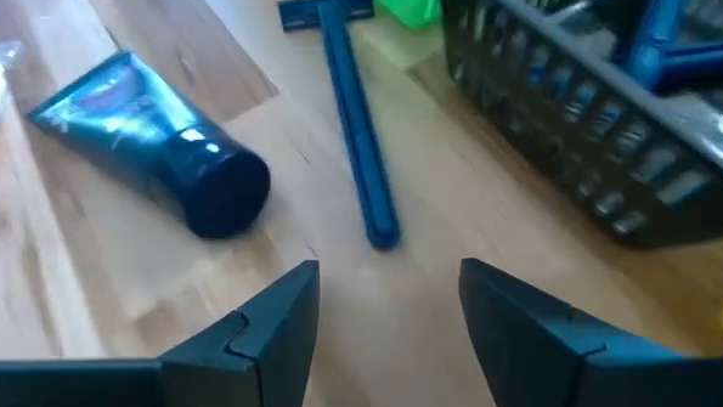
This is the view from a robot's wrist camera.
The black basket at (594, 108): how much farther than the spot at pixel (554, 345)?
2.4 cm
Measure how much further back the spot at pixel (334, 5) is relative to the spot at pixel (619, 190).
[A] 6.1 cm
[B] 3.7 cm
[A] 6.1 cm
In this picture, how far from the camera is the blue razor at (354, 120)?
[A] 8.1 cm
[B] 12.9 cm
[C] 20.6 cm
[B] 12.9 cm
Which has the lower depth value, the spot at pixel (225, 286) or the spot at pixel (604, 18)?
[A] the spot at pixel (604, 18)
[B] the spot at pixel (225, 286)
[B] the spot at pixel (225, 286)
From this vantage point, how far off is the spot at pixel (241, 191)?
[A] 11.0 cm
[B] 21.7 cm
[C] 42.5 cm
[A] 11.0 cm
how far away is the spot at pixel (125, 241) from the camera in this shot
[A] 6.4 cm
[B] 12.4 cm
[B] 12.4 cm
